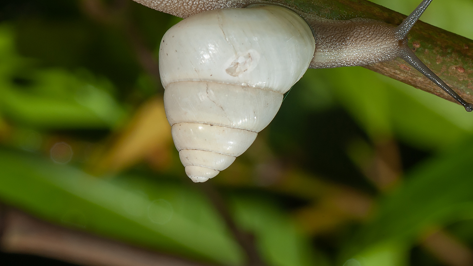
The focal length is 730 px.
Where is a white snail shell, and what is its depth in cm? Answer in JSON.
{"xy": [228, 79], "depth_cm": 12.2}
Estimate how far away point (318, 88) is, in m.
0.21
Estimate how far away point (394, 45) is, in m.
0.11
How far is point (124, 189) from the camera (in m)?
0.21
